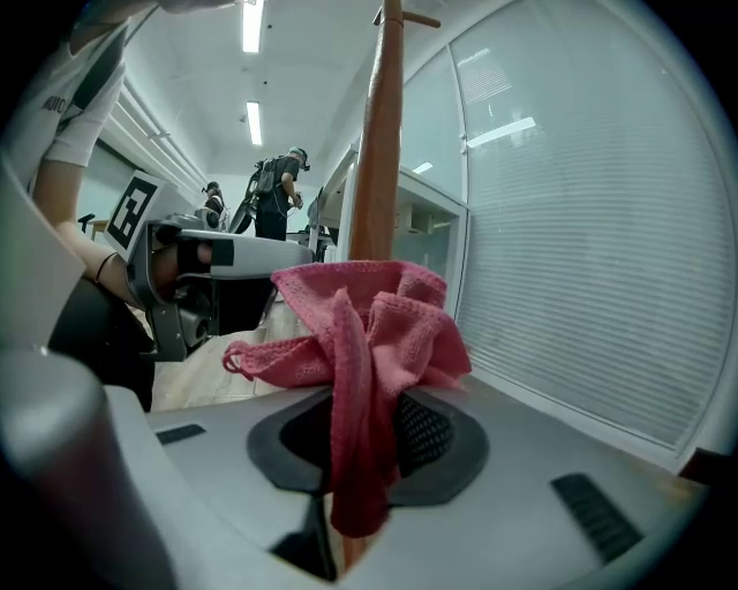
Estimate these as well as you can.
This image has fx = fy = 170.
the surface at 420,274 compared to the surface at 336,180, nearer ... The surface at 420,274
depth reading for the surface at 307,395 ... 0.075 m
the surface at 240,334 ↔ the surface at 424,138 distance ... 1.562 m
